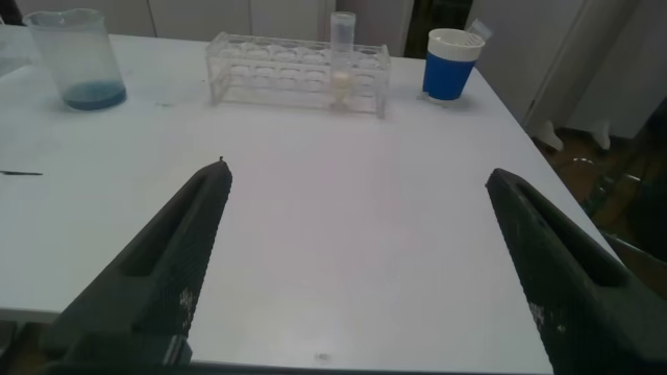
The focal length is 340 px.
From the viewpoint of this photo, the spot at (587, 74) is 161 cm away.
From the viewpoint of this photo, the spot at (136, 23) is 131 cm away.
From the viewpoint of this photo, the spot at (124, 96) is 46 cm away.
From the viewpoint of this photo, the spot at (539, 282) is 8 cm away.
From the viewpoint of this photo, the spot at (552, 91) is 150 cm away.
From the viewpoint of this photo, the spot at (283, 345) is 23 cm away.
